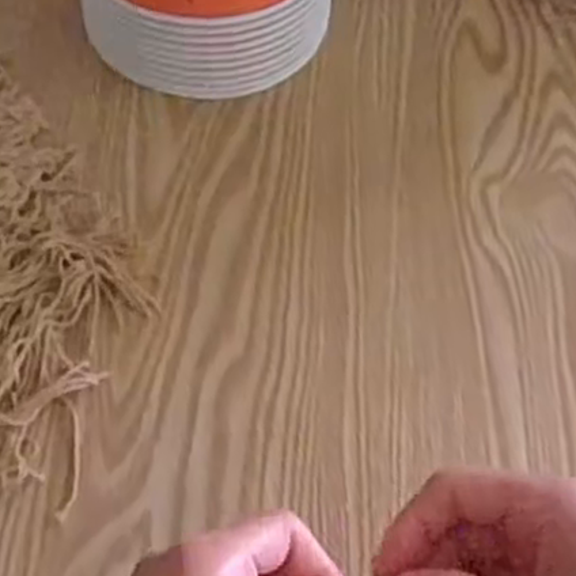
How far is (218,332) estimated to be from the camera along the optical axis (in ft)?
1.715

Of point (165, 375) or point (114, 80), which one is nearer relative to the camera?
point (165, 375)

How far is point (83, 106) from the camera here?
1.917 ft

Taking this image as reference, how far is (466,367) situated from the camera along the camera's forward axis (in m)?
0.523

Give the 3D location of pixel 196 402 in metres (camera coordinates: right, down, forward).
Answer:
(-0.049, 0.060, 0.505)

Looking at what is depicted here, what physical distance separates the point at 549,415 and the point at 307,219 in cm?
16.4

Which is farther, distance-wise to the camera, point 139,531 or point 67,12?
point 67,12

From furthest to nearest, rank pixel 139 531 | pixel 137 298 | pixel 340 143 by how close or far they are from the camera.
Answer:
1. pixel 340 143
2. pixel 137 298
3. pixel 139 531

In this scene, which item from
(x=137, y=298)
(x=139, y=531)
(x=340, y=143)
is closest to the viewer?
(x=139, y=531)

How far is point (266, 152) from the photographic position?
57.7 centimetres

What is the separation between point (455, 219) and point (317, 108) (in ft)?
0.361

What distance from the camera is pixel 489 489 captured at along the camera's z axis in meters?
0.351

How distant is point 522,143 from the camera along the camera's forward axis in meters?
0.590

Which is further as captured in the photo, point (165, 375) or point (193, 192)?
point (193, 192)

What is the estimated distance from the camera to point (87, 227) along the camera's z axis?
0.536 m

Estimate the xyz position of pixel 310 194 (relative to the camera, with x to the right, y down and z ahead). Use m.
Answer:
(0.013, -0.056, 0.564)

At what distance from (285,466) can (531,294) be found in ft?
0.557

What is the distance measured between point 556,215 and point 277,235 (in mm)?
161

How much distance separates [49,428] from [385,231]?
220 millimetres

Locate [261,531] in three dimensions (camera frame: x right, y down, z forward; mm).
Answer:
(-10, 82, 333)

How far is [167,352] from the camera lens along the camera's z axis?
514 mm

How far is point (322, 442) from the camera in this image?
49.9 cm

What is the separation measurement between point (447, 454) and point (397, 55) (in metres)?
0.262
